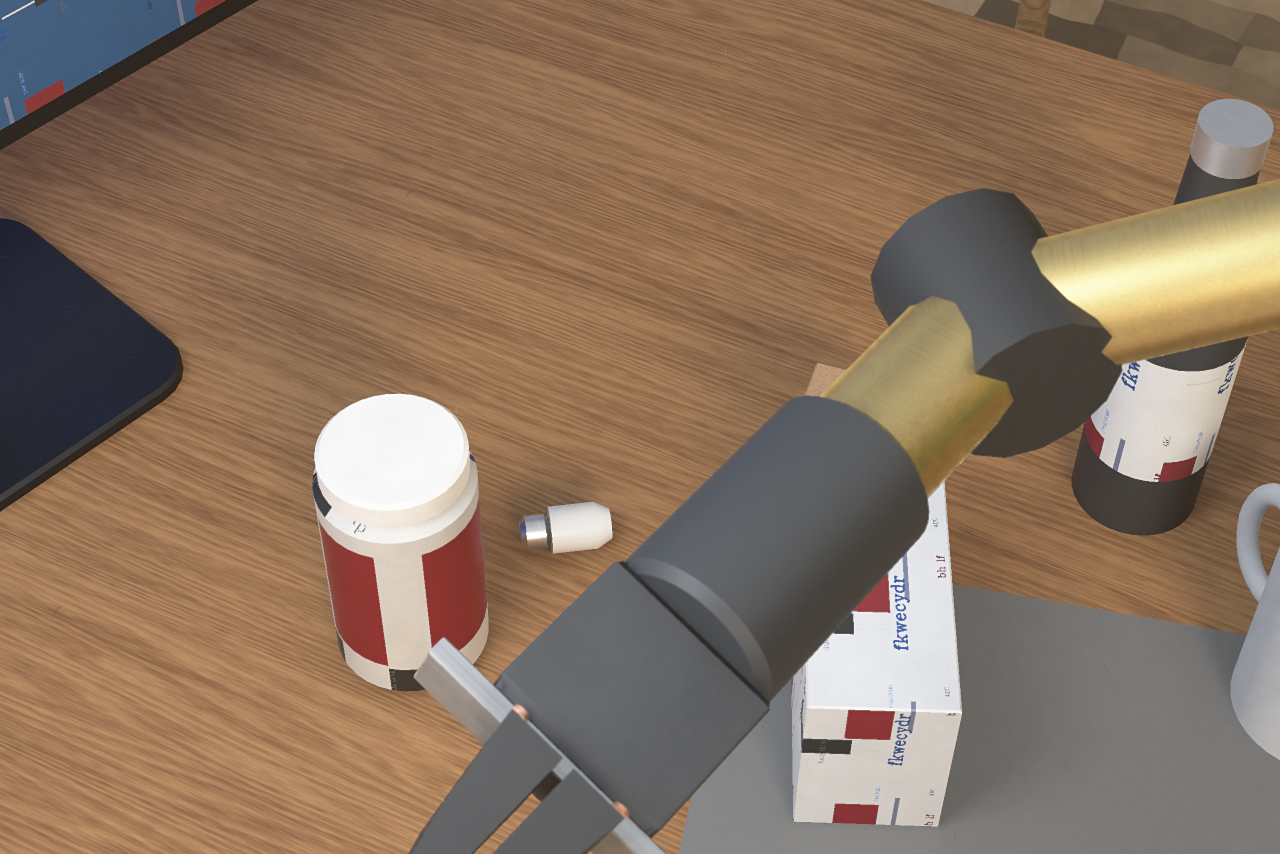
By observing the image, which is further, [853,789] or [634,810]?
[853,789]

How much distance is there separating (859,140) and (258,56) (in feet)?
1.16

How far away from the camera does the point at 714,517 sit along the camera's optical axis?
56.2 cm

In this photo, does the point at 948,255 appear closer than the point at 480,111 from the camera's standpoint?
Yes

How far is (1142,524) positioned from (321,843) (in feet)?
1.34

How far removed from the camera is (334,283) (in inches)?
44.87

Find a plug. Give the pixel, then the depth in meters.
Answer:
(567, 528), 1.007 meters

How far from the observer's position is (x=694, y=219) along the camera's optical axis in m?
1.17

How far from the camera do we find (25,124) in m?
1.03

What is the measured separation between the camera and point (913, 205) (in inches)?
46.56

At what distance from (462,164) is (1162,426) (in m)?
0.43

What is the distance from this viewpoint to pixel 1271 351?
111.3cm

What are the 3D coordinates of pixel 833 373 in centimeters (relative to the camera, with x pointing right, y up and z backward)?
(9.1, 2.5, -102.5)

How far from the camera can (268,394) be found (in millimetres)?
1088

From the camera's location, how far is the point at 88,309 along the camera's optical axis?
3.647 feet

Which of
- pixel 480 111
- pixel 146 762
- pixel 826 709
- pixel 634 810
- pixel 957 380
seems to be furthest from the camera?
pixel 480 111

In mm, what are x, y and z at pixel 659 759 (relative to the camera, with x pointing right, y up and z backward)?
(5, -82, -537)

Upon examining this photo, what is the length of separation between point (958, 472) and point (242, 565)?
0.35 meters
